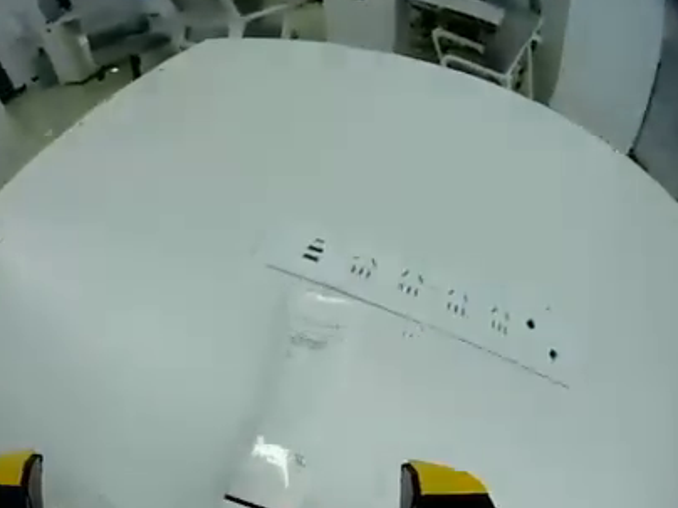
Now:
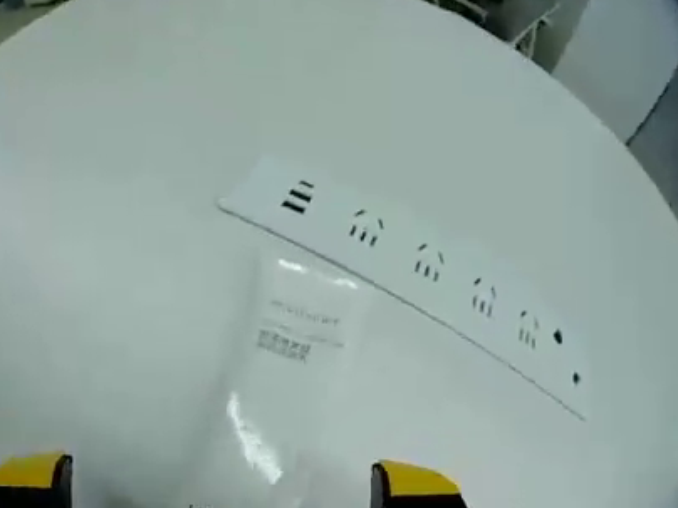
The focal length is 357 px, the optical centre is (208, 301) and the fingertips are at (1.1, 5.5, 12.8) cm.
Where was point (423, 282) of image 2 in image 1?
[411, 299]
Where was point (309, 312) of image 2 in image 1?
[328, 337]
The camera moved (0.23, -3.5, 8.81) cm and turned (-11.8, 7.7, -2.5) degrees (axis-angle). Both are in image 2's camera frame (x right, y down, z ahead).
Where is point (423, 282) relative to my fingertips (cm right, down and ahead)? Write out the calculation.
Same point in image 1: (411, 299)
Lens distortion: significant, but it mostly cancels in the depth
Without the rotation = (411, 299) rotated by (11.8, -7.7, 2.5) degrees = (356, 234)
Disparity in x = 356 - 423 = -67 px
Pixels from centre = 356 - 208 = 148 px
Depth = (focal length * move right - pixels from centre * move ahead) / disparity = (357 * 0.23 - 148 * 8.81) / (-67) = (82.11 - 1303.88) / (-67) = -1221.77 / (-67) = 18.2 cm
Right of the camera: about 12.6 cm
Down from the camera: about -1.1 cm
From the fingertips = (right, down, depth) - fingertips = (12.6, -1.1, 18.2) - (1.1, 5.5, 12.8) = (11.5, -6.6, 5.4) cm
Would closing now pinch that exact spot? no
